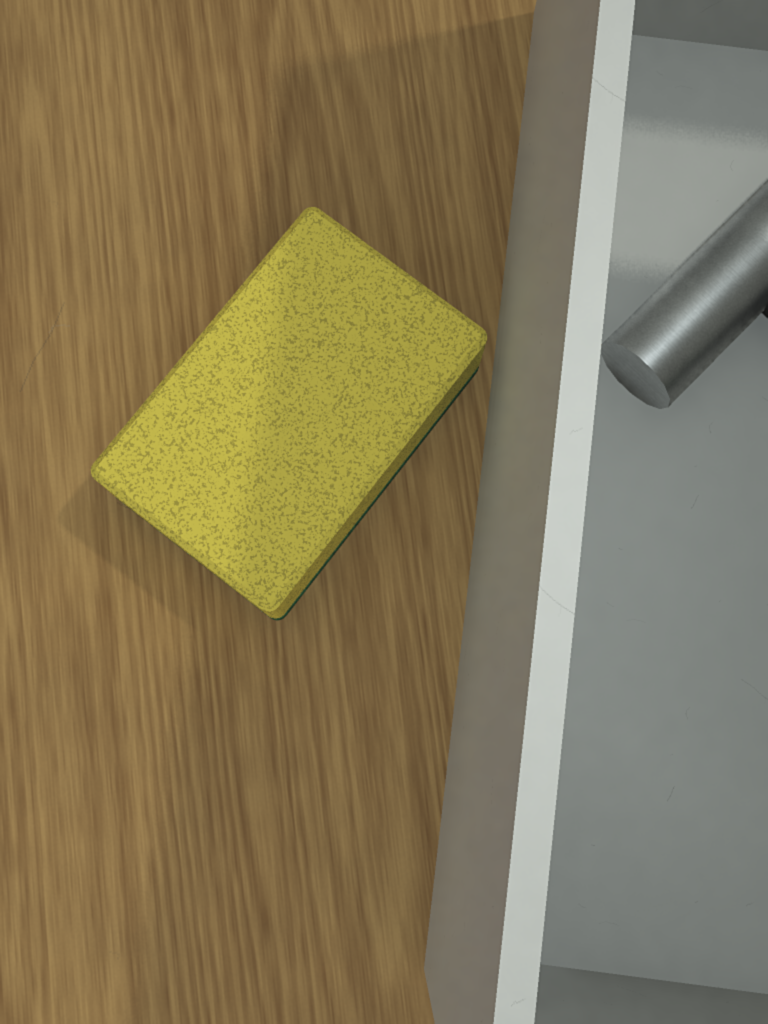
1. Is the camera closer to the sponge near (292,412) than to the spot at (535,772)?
No.
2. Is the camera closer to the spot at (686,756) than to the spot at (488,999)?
No.
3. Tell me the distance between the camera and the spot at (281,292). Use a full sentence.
The distance from the camera to the spot at (281,292) is 33.5 cm.
